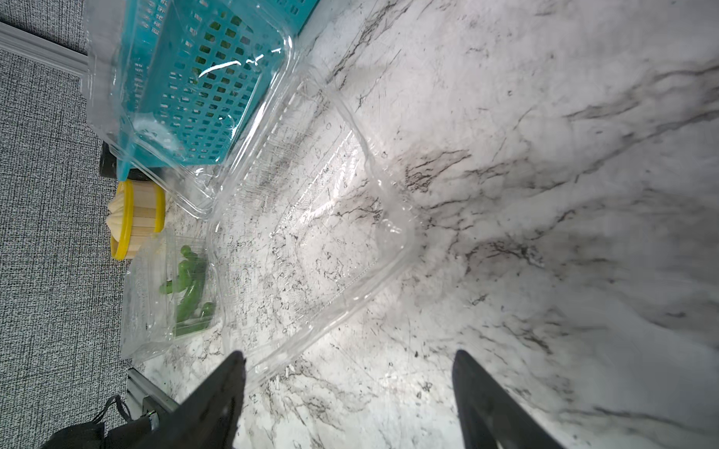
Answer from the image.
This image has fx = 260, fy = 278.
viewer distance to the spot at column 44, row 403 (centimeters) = 51.9
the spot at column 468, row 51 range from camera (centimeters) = 14.7
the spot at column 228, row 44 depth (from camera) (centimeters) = 22.2
